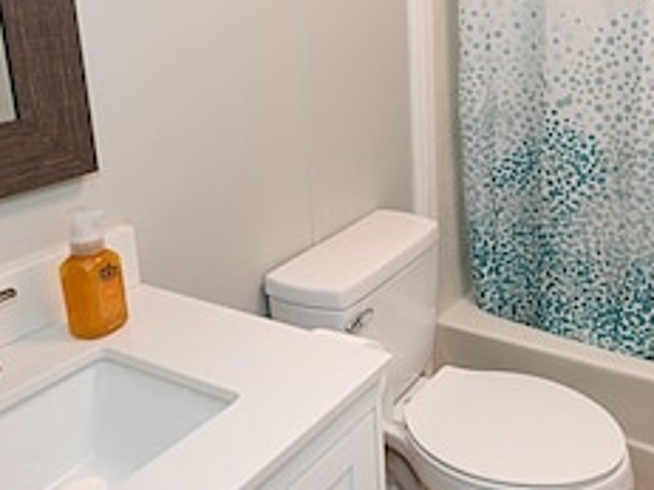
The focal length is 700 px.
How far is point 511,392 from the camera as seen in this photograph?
1.56 meters

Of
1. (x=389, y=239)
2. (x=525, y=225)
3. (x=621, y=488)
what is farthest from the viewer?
(x=525, y=225)

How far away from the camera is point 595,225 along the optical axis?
176 cm

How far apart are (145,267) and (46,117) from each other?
0.32 m

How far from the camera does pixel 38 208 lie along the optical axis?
1.14 meters

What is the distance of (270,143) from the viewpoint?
1451mm

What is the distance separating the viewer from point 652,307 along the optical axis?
1.74 metres

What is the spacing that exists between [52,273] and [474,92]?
112cm

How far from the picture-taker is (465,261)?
2.12 meters

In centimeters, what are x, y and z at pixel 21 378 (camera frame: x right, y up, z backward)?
(-38, -16, -106)

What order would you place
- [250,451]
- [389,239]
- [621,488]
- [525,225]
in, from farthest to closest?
[525,225]
[389,239]
[621,488]
[250,451]

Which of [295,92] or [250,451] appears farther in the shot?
[295,92]

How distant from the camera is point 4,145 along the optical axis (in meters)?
1.06

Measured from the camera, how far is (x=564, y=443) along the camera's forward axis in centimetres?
140

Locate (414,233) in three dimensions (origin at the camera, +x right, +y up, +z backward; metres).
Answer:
(0.22, 0.03, -1.63)

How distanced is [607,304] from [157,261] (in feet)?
3.80

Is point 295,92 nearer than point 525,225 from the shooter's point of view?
Yes

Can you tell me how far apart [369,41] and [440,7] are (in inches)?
12.0

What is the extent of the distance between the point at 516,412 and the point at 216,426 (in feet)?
2.68

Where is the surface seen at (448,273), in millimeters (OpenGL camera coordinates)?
(374, -74, -2061)

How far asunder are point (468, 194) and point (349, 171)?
0.47 meters

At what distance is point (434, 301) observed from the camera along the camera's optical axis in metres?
1.72

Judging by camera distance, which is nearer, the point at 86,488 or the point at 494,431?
the point at 86,488
